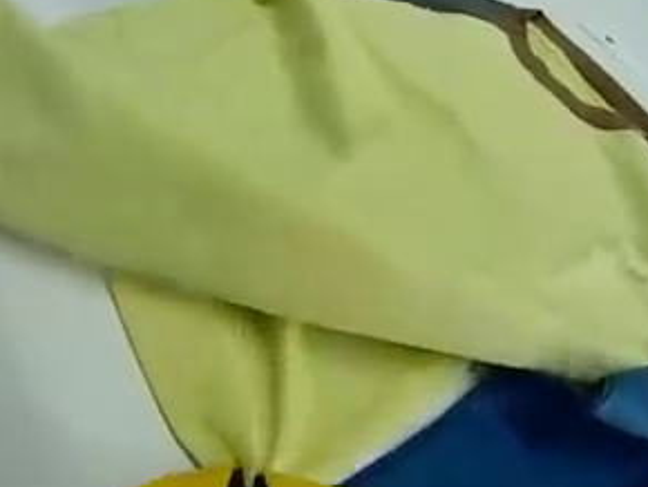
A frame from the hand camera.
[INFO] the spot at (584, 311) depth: 16 centimetres
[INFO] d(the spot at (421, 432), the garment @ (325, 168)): 10 centimetres
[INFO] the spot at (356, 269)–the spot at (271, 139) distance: 7 centimetres
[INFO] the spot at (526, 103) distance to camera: 23 centimetres
